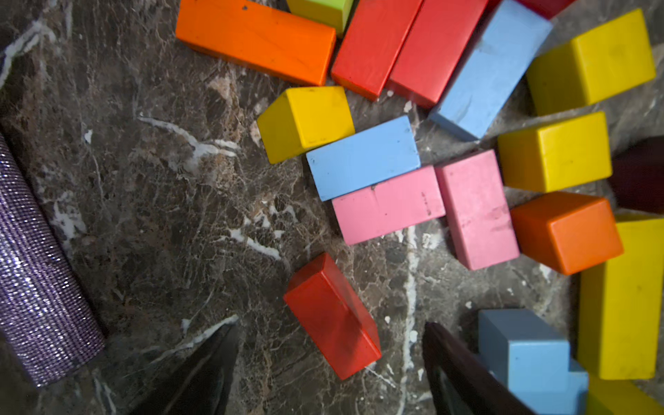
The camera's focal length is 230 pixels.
* **the red block near (381, 22) left-right relation to gripper:** right
* **range to the blue building block near (515, 30) from gripper tips:** 0.16 metres
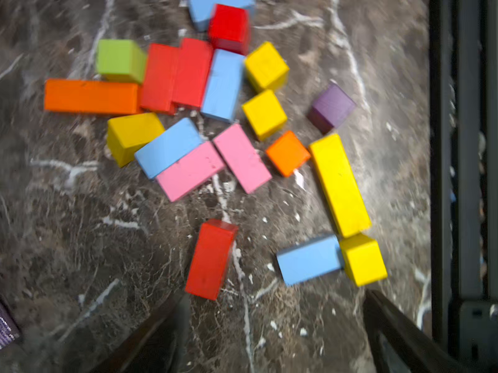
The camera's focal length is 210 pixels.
* **the blue building block near (179, 139) left-right relation to gripper:** left
* **range to the red block near (217, 232) from gripper tips:** 0.10 metres
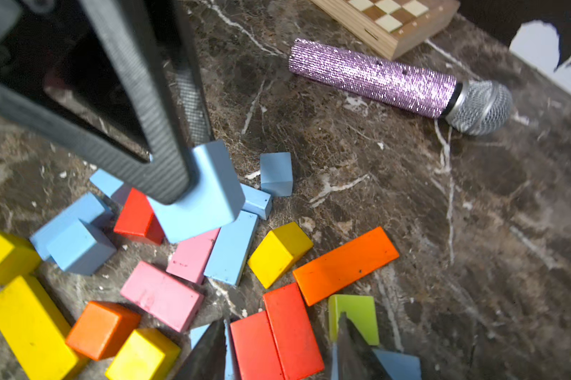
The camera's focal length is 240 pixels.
* **the red block near (299, 355) left-right relation to gripper:** right
* **range to the blue block near (226, 262) from gripper tips:** 0.11 metres
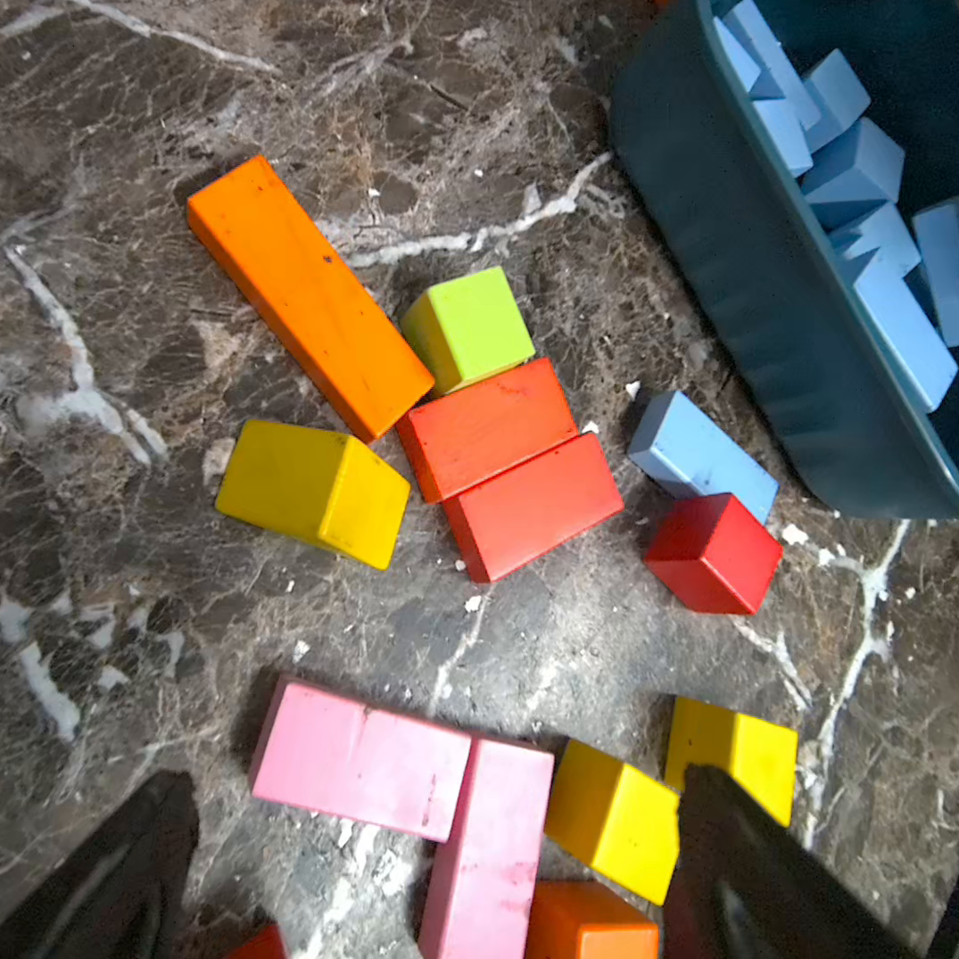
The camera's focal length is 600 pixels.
* **the red-orange block near (505, 418) left-right relation to gripper:** right
* **range to the blue building block near (945, 229) from gripper tips:** 0.34 metres
